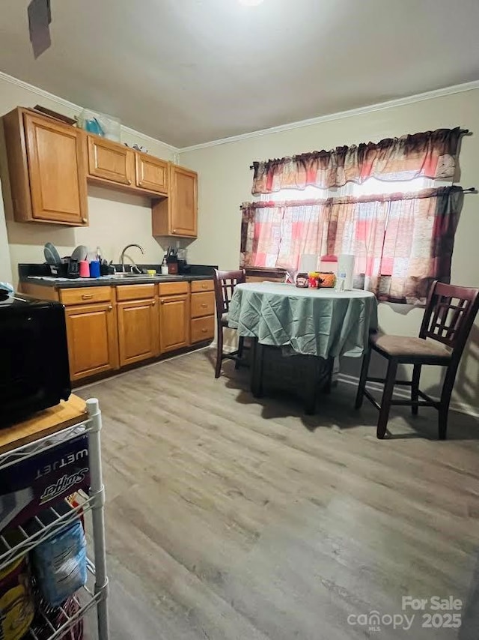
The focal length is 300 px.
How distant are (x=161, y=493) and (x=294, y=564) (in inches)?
26.1

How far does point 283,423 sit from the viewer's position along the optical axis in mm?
2100

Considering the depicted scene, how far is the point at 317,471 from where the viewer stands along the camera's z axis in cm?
163

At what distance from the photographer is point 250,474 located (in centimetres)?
159

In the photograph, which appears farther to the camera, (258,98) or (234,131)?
(234,131)

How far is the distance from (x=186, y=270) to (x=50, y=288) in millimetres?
1786

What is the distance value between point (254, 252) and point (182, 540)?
8.62 ft

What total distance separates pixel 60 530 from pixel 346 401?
2.21m

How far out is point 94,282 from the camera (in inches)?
97.3

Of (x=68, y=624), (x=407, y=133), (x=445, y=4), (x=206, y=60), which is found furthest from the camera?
(x=407, y=133)

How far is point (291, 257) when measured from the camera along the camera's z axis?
119 inches

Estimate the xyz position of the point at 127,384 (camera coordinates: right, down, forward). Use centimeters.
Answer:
(-97, 56, 265)

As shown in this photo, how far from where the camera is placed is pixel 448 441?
6.40 feet

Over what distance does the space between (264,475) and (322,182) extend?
2461 mm

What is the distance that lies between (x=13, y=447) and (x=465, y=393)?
9.36 ft

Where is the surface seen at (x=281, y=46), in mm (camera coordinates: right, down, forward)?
(258, -1668, 1855)

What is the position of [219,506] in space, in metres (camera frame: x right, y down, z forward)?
(-0.09, 0.85, 1.38)

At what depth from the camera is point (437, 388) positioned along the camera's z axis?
2.50 metres

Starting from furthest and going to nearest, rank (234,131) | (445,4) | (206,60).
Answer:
1. (234,131)
2. (206,60)
3. (445,4)

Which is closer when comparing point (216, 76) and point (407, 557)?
point (407, 557)

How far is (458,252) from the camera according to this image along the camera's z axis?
231cm

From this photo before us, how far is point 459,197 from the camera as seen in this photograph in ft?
7.39

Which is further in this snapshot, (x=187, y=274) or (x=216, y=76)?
(x=187, y=274)
